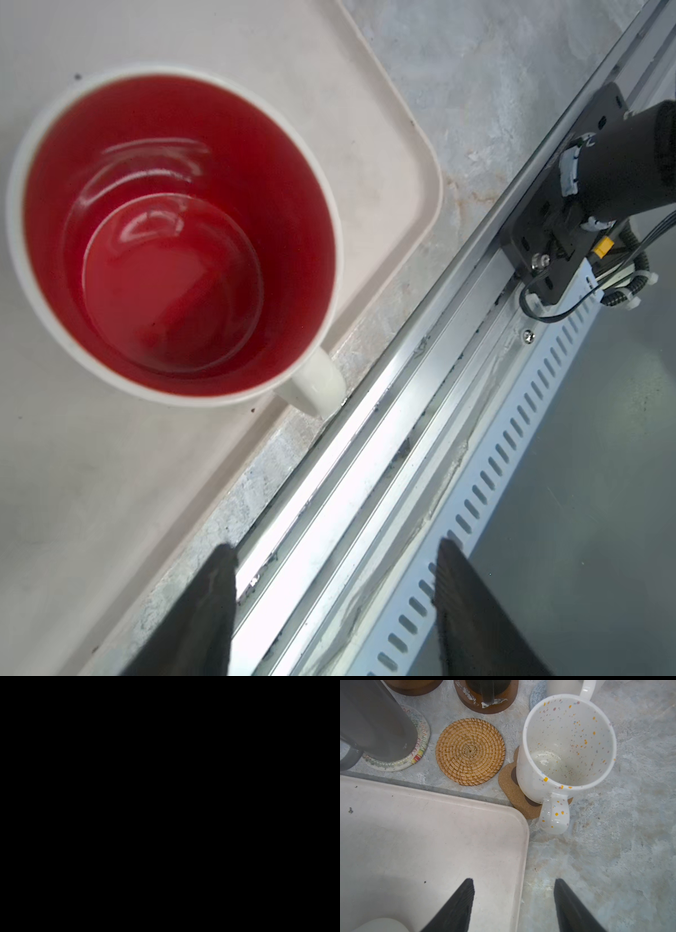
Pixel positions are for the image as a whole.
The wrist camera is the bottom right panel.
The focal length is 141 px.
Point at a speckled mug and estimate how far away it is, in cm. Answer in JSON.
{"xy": [567, 745], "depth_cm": 19.4}
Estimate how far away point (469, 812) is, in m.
0.208
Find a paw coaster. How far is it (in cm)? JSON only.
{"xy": [510, 788], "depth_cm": 21.6}
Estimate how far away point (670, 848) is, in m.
0.227
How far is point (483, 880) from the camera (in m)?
0.195
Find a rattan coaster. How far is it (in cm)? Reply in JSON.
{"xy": [470, 751], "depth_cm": 22.4}
